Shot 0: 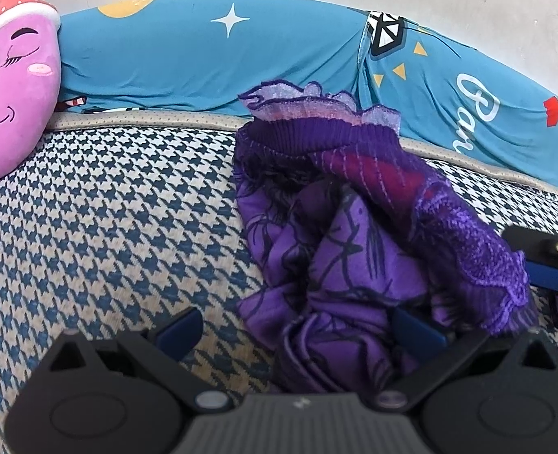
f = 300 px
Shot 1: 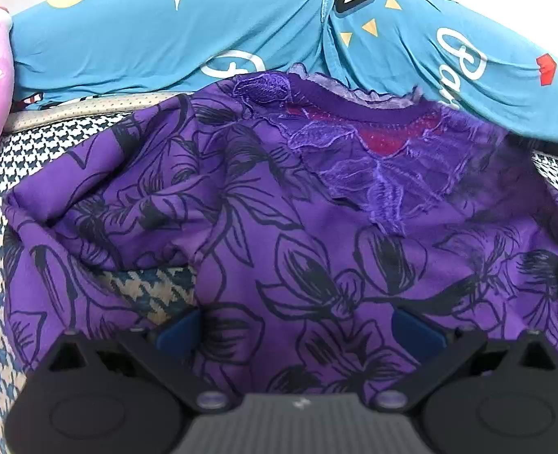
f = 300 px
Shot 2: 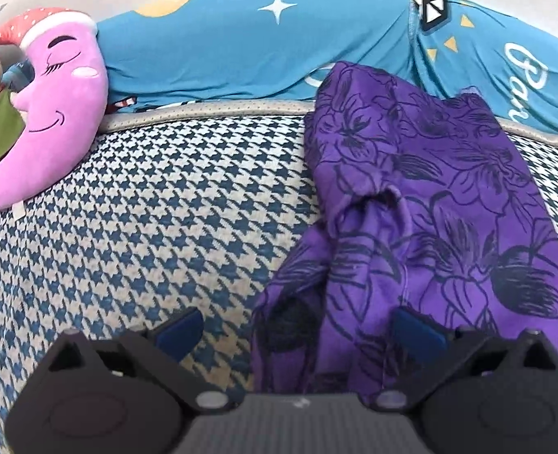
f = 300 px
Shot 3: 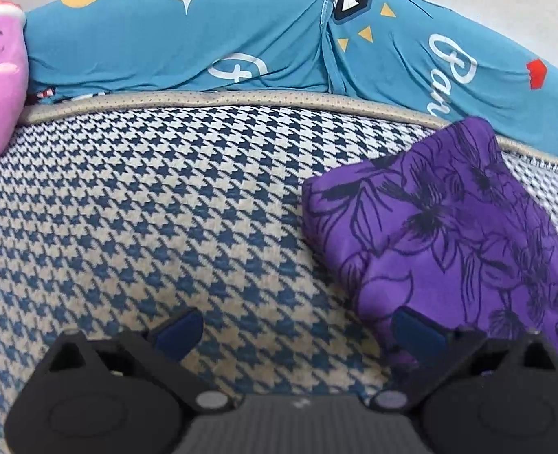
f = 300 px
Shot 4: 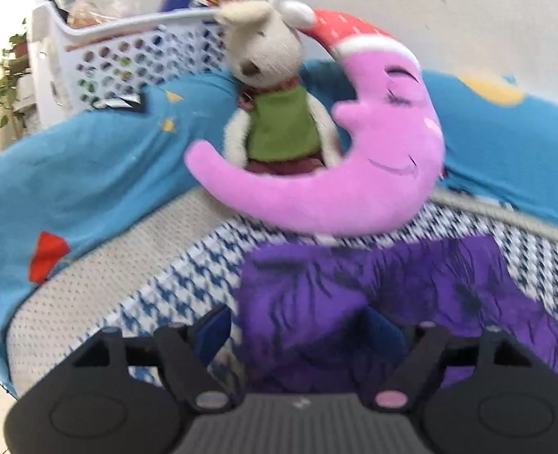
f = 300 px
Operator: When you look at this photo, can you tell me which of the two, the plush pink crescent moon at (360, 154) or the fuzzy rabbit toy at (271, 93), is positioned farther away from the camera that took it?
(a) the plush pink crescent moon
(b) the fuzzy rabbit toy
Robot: (b)
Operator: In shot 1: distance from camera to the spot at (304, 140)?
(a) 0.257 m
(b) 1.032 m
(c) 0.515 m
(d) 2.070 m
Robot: (a)
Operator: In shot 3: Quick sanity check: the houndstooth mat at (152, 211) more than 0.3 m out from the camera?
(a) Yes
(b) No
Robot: (b)
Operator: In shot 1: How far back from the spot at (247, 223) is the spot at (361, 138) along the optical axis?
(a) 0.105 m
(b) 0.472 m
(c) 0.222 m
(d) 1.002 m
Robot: (a)
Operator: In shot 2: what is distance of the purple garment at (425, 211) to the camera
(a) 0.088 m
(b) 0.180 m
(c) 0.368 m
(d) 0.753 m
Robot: (b)
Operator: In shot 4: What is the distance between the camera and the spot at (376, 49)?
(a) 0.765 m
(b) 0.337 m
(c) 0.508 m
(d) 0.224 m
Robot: (b)
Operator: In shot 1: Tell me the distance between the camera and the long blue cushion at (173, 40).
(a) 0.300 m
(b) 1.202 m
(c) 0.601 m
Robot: (a)
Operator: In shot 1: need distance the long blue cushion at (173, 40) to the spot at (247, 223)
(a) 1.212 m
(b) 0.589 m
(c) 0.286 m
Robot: (c)
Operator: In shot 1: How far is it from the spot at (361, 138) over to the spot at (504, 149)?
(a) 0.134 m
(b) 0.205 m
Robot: (b)
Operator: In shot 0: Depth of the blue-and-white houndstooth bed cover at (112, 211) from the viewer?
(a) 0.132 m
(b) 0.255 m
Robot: (b)
